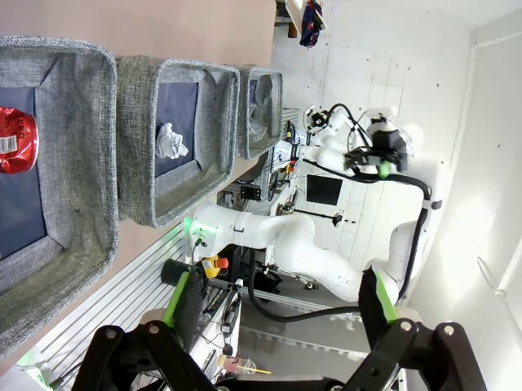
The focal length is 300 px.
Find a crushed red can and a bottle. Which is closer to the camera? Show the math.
Crushed red can: pixel (19, 129), depth ≈ 17.7 cm
Bottle: pixel (214, 264), depth ≈ 105.7 cm
Depths: 17.7 < 105.7
Closer: crushed red can
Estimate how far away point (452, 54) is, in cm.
261.7
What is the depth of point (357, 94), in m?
3.137
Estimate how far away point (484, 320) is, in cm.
187.3
